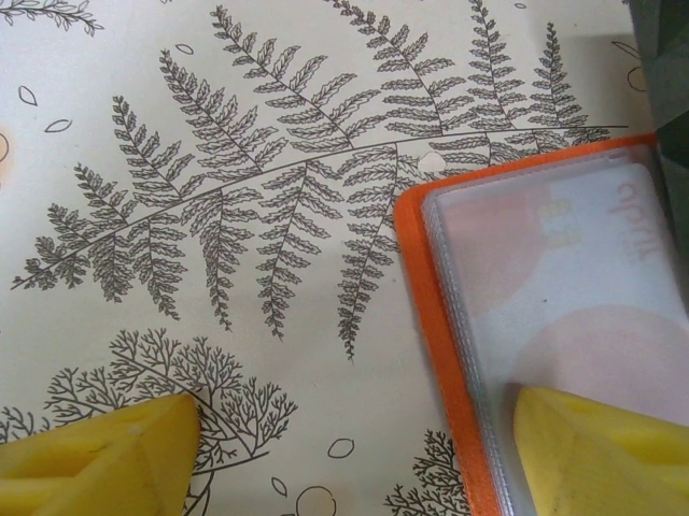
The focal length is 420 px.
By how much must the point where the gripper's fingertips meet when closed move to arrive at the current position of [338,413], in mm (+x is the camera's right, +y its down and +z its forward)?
(-4, 2, 6)

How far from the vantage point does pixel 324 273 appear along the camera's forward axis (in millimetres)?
105

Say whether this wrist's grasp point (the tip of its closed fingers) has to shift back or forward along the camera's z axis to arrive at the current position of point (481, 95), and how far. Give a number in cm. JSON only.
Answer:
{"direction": "forward", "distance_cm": 2.3}

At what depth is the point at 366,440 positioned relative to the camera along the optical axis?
99mm

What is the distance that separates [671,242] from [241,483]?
0.393ft

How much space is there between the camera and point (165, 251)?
10.5 centimetres

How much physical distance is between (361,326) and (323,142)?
0.162ft

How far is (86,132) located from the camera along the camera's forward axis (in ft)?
0.36

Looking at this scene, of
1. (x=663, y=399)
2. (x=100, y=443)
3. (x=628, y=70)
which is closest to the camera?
(x=100, y=443)

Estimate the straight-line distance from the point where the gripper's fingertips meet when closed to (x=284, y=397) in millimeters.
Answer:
18

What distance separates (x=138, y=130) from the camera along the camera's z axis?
4.33 inches

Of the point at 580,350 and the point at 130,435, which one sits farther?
the point at 580,350

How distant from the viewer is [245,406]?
99 mm

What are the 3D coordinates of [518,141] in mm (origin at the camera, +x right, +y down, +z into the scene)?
(47, -32, 114)

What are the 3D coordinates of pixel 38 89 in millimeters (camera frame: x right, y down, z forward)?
(-83, -45, 111)

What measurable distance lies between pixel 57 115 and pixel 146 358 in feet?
0.23

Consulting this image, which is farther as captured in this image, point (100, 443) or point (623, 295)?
point (623, 295)

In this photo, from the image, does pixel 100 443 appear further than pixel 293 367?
No

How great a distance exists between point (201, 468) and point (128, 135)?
0.09 meters

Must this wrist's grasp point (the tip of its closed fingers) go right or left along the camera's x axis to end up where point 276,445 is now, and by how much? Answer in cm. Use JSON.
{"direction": "left", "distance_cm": 1.9}

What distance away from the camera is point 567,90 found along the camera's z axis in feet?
0.39

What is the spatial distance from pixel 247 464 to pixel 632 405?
0.09 m

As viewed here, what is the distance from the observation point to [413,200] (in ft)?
0.35

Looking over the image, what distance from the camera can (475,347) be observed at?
0.10 metres

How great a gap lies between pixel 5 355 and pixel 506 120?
0.14 m

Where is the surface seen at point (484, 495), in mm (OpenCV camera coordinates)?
(32, 55, 96)

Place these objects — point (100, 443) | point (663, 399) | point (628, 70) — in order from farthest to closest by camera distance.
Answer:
point (628, 70)
point (663, 399)
point (100, 443)
